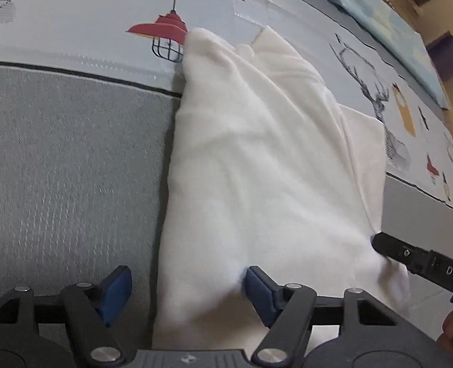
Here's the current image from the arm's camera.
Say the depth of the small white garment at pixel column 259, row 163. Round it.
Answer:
Depth: 7 inches.
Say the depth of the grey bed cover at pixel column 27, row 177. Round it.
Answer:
Depth: 6 inches.
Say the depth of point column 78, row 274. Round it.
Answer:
Depth: 6 inches.
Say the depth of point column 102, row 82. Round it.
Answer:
Depth: 7 inches.
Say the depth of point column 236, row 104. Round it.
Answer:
Depth: 7 inches.
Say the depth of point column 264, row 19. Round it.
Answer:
Depth: 13 inches.
